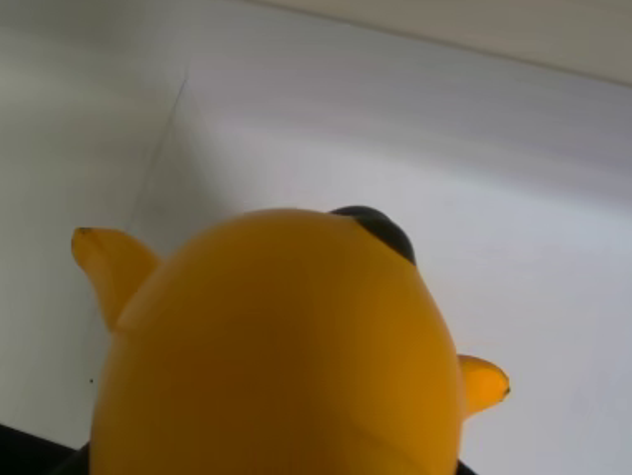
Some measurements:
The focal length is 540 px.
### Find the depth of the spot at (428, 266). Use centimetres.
20.1 cm.

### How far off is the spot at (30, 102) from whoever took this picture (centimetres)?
20.4 cm.

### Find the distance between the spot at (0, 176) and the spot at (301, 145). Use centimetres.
11.8 cm.

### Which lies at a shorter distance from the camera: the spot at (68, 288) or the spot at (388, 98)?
The spot at (68, 288).

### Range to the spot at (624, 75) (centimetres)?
23.7 cm.

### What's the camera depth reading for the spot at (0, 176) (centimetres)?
19.2 cm.

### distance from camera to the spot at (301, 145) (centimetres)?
21.2 cm.

